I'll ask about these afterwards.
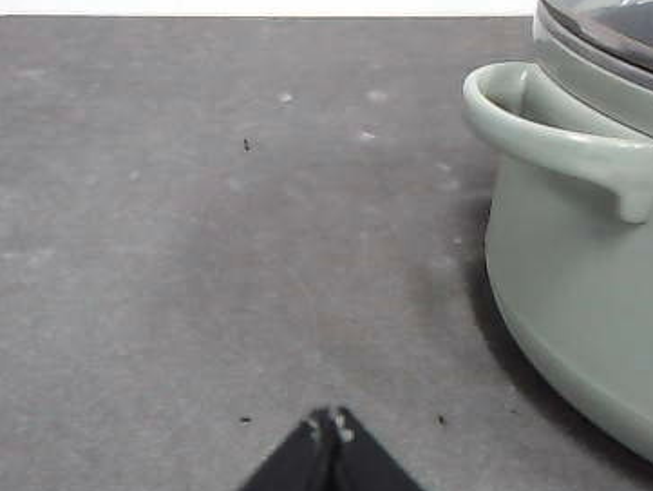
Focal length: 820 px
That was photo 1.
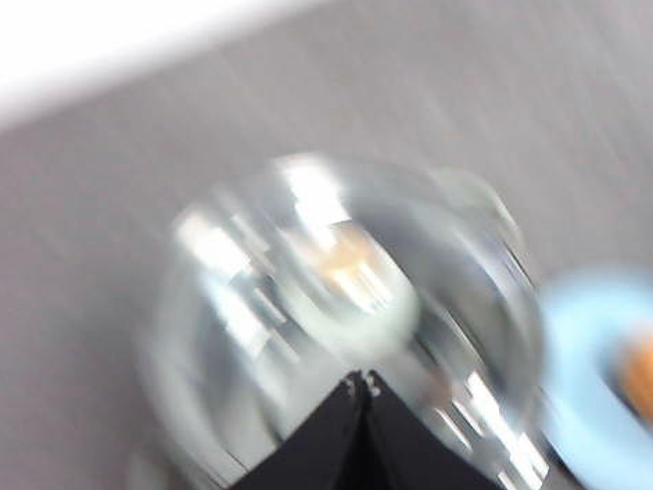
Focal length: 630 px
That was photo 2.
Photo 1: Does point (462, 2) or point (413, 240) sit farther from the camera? point (462, 2)
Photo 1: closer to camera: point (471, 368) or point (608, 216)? point (608, 216)
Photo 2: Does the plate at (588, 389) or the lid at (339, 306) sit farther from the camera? plate
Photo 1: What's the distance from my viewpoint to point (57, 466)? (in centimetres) 28.2
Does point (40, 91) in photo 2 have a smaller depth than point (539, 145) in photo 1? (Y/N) N.
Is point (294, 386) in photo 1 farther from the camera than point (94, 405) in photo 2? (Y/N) N.
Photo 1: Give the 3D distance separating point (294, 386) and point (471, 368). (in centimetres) 7.2
